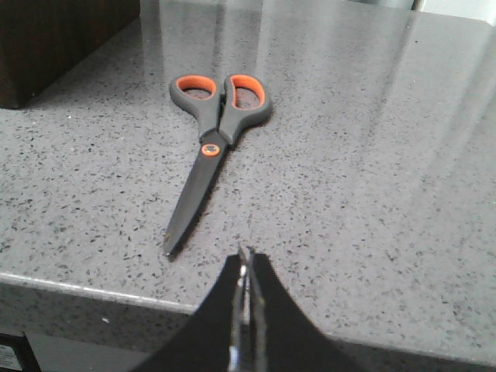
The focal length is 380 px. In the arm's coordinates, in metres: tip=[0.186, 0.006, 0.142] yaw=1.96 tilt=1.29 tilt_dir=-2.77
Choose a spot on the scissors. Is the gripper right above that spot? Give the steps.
Scissors: at (212, 139)
Going straight down, the gripper lands at: (249, 338)
Offset right in the picture ≈ -0.020 m
Offset up in the picture ≈ 0.117 m
Picture right, in the arm's axes = (cos(yaw), sin(yaw)) = (cos(1.96), sin(1.96)) = (-0.379, 0.925)
Picture up, in the arm's axes = (-sin(yaw), cos(yaw)) = (-0.925, -0.379)
Move = offset right × picture right + offset up × picture up = -0.020 × (-0.379, 0.925) + 0.117 × (-0.925, -0.379) = (-0.101, -0.063) m
Goal = tip + move = (0.186, 0.006) + (-0.101, -0.063) = (0.085, -0.057) m
Length of the move = √((-0.101)² + (-0.063)²) = 0.119 m
Lined up (within 0.02 m)? 0.119 ≥ 0.02, so no
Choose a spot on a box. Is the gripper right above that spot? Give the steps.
Box: at (54, 39)
Going straight down, the gripper lands at: (249, 338)
Offset right in the picture ≈ -0.132 m
Offset up in the picture ≈ 0.195 m
Picture right, in the arm's axes = (cos(yaw), sin(yaw)) = (cos(1.96), sin(1.96)) = (-0.379, 0.925)
Picture up, in the arm's axes = (-sin(yaw), cos(yaw)) = (-0.925, -0.379)
Move = offset right × picture right + offset up × picture up = -0.132 × (-0.379, 0.925) + 0.195 × (-0.925, -0.379) = (-0.130, -0.196) m
Goal = tip + move = (0.186, 0.006) + (-0.130, -0.196) = (0.056, -0.190) m
Length of the move = √((-0.130)² + (-0.196)²) = 0.235 m
Lined up (within 0.02 m)? 0.235 ≥ 0.02, so no
